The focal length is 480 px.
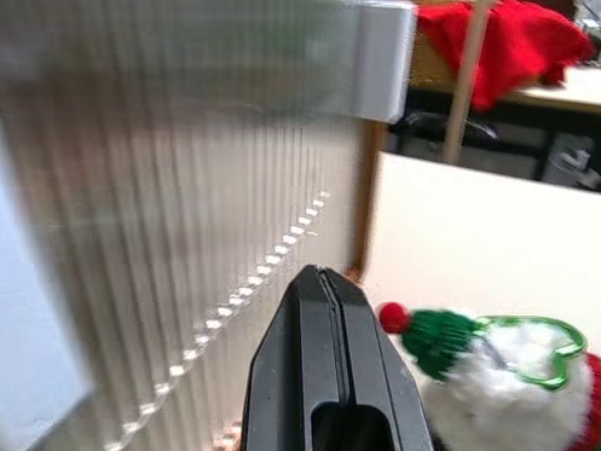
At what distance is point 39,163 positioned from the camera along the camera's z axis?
9.7 centimetres

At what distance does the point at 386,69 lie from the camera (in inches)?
8.94

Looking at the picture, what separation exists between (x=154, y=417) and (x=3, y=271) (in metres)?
0.091

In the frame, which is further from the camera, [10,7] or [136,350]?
[136,350]

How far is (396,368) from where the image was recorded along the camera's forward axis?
0.076m

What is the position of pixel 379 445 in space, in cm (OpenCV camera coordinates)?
(1.1, 3.2, 6.8)

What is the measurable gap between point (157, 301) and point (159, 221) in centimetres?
2.4

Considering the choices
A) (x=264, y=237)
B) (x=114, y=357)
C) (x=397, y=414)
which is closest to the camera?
(x=397, y=414)

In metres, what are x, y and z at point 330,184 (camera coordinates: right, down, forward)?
(0.015, -0.020, 0.241)

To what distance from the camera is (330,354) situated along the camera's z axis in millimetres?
76

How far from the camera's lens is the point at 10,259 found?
0.073m

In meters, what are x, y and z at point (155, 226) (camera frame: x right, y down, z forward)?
(-0.039, 0.000, 0.128)

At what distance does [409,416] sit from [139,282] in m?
0.084

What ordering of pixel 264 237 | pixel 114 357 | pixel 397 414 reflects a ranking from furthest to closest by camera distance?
pixel 264 237 → pixel 114 357 → pixel 397 414

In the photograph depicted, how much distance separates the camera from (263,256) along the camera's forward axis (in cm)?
19.0

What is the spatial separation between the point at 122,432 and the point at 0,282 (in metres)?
0.080

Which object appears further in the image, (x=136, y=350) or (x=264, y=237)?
(x=264, y=237)

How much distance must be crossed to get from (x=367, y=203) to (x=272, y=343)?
0.774ft

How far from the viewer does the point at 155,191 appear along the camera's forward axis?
125 millimetres

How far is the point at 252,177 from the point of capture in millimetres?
169

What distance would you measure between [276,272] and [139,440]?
0.085 metres

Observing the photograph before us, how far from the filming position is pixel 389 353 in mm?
78
